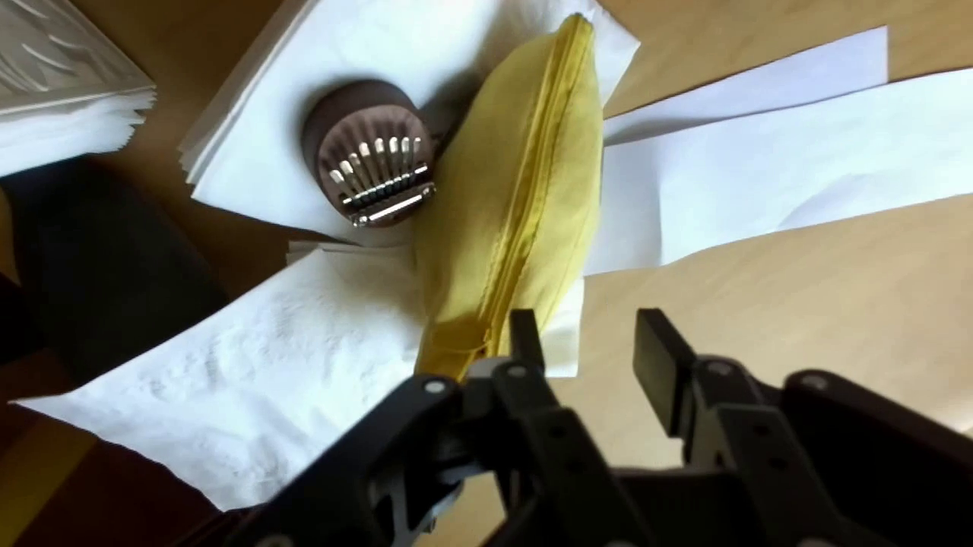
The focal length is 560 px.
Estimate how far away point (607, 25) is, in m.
0.276
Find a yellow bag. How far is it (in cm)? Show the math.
Location: (509, 191)
Edges: (436, 193), (599, 203)
Span in the image = √((599 − 436)² + (203 − 193)²) = 163 px
True span ≈ 7.4 cm
Depth = focal length × true span / span in the image = 560 × 7.4 / 163 = 25.4 cm
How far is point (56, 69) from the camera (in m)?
0.206
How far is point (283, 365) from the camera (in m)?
0.287
